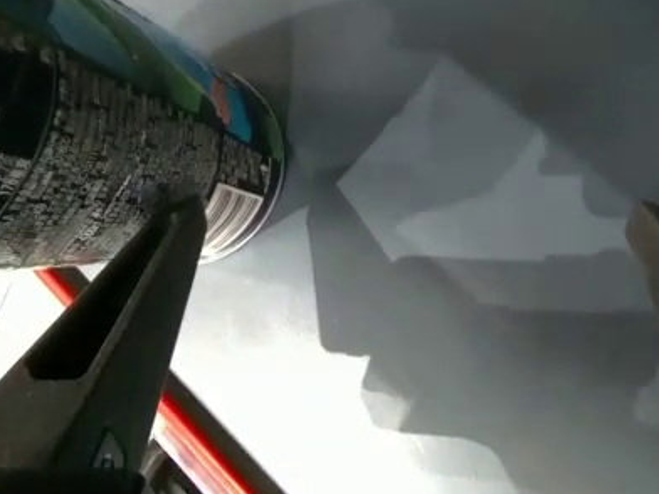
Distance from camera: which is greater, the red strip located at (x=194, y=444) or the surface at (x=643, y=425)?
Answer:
red strip located at (x=194, y=444)
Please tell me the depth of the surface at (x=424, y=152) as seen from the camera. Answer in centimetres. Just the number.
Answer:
17.8
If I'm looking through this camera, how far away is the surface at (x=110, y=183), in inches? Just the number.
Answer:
4.3
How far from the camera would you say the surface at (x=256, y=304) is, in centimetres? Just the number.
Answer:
19.6
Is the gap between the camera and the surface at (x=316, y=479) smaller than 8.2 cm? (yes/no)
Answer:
no
